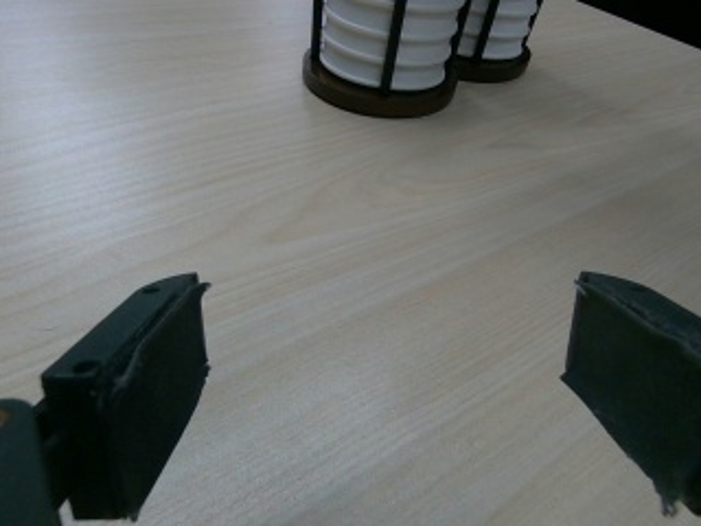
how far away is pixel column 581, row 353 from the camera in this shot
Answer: 0.095 metres
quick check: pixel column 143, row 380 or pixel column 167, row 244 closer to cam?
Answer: pixel column 143, row 380
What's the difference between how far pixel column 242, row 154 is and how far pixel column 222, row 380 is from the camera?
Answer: 0.095 metres
